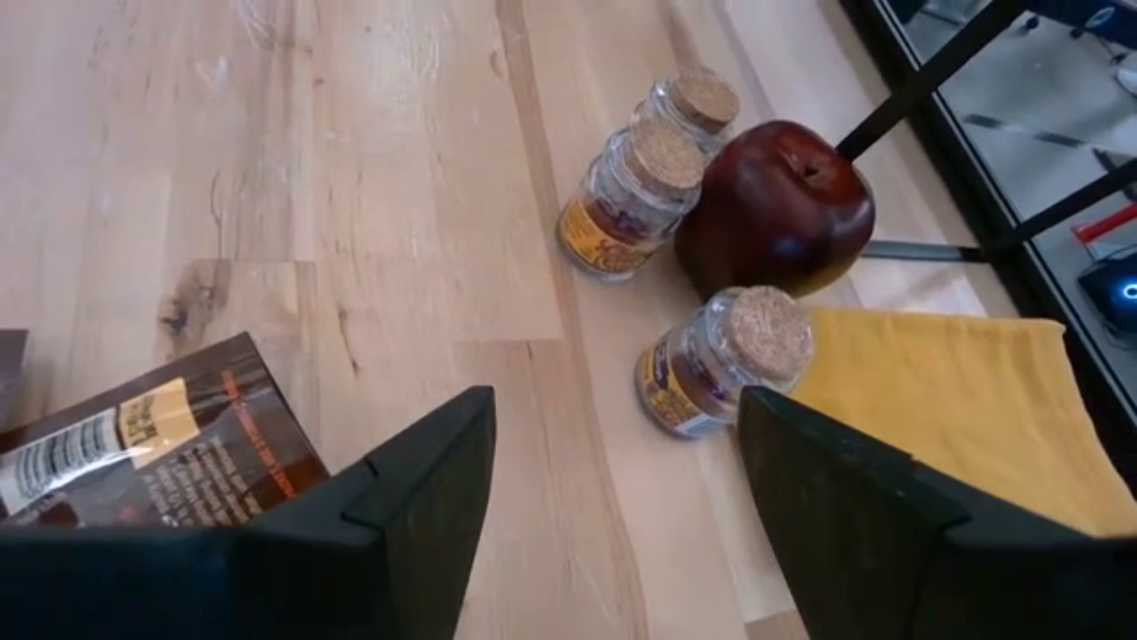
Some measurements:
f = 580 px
### The apple at (775, 230) is how far from the small jar at (739, 347)?
2.1 inches

### the apple broader than 1.7 inches
(yes/no)
yes

### Depth to the small jar at (739, 347), please.
7.0 inches

